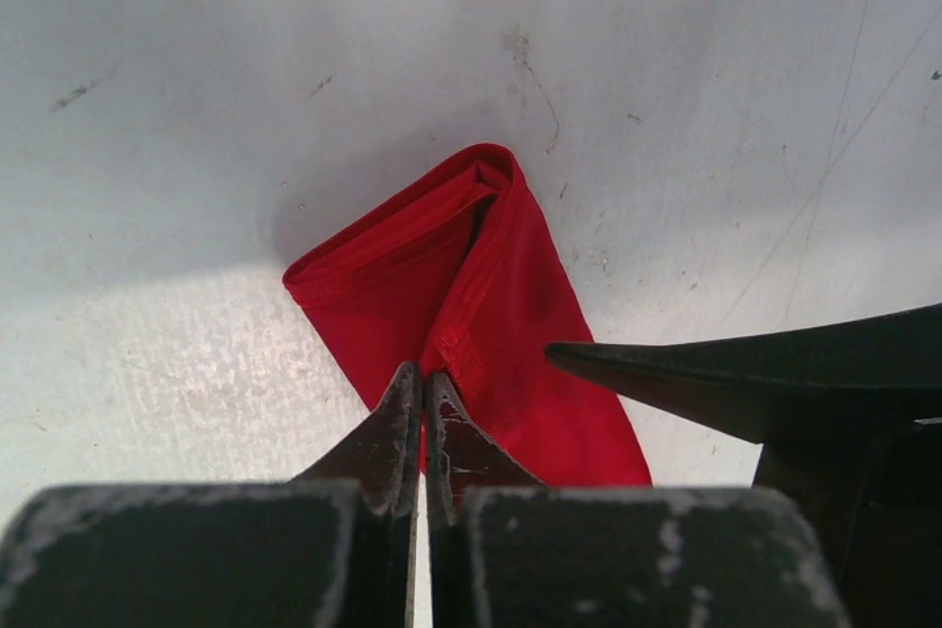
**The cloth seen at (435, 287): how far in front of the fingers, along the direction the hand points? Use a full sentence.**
The cloth seen at (435, 287) lies ahead of the gripper tips, along the gripper axis, by 4.5 centimeters.

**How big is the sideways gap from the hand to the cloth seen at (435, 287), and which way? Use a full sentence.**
Lining my fingers up with the cloth seen at (435, 287) takes a sideways move of 0.3 centimeters right.

